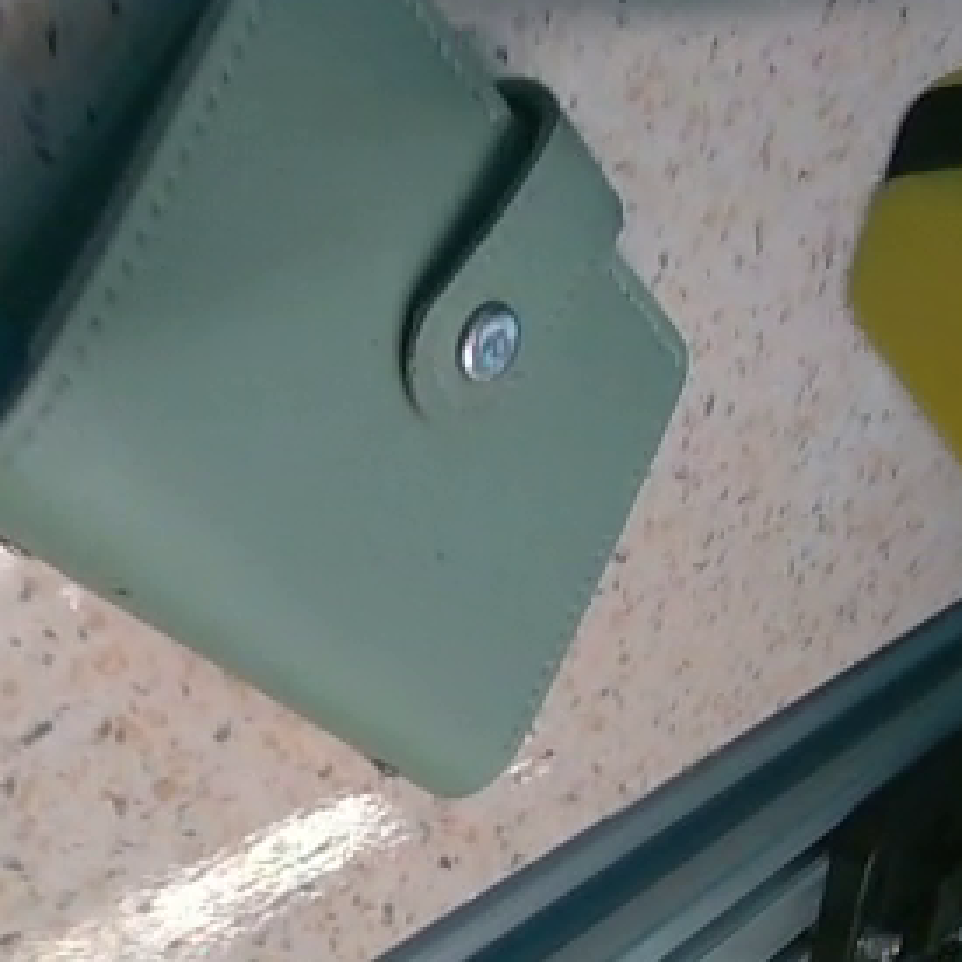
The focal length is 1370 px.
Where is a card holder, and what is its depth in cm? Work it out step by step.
Position in the image: (334, 411)
Endpoints: (169, 631), (551, 100)
Apparent size = √((551 − 169)² + (631 − 100)²) = 654 px
Actual size ≈ 7.8 cm
Distance = focal length × actual size / apparent size = 1370 × 7.8 / 654 = 16.3 cm
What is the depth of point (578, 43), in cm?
18.7
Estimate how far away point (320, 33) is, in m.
0.139
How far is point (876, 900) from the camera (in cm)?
35.9
